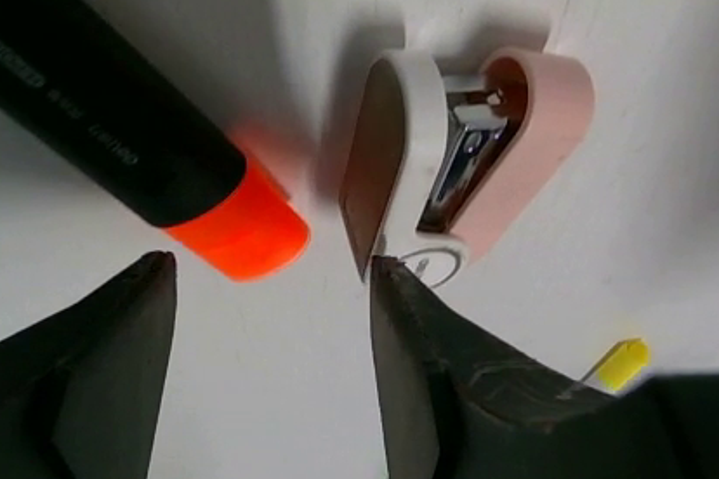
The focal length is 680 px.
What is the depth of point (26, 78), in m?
0.114
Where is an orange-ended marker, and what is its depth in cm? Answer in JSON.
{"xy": [73, 91], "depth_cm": 11.8}
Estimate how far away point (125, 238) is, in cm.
17.7
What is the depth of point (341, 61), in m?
0.141
